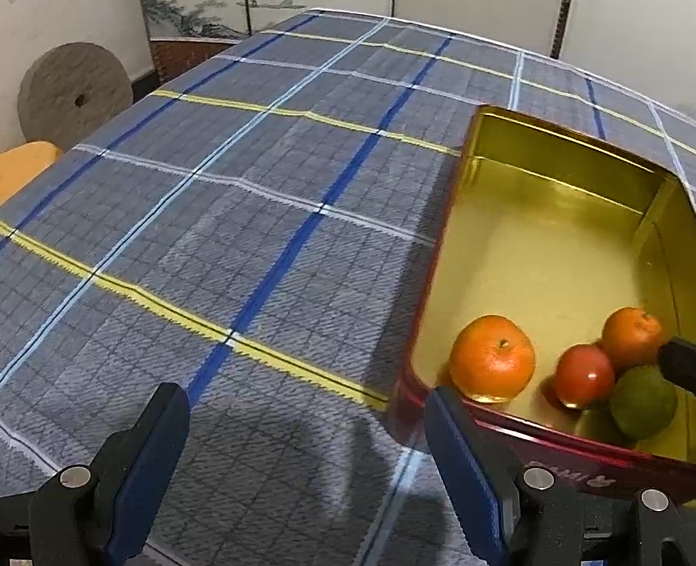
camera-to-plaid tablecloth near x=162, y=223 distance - 27 cm
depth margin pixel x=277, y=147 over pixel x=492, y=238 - 6 cm
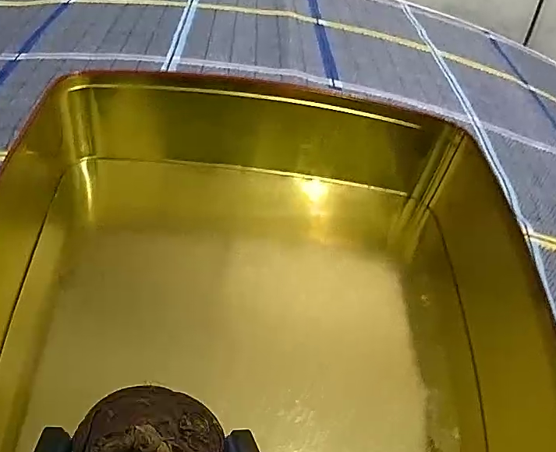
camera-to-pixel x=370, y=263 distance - 20 cm
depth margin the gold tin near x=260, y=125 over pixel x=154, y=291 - 4 cm
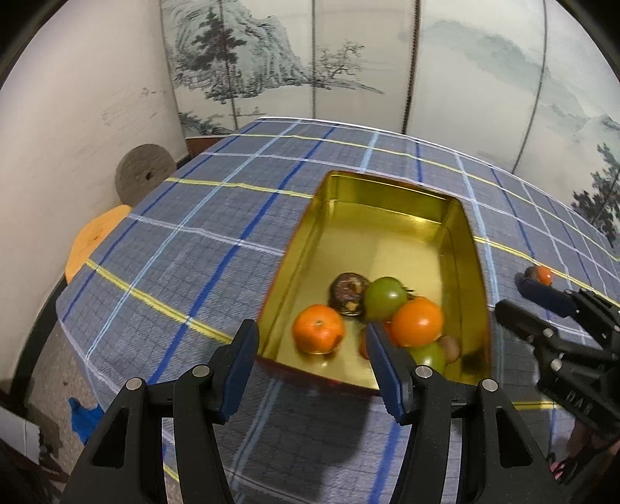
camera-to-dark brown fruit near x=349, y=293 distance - 20 cm
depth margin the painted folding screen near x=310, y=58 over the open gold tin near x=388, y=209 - 50 cm
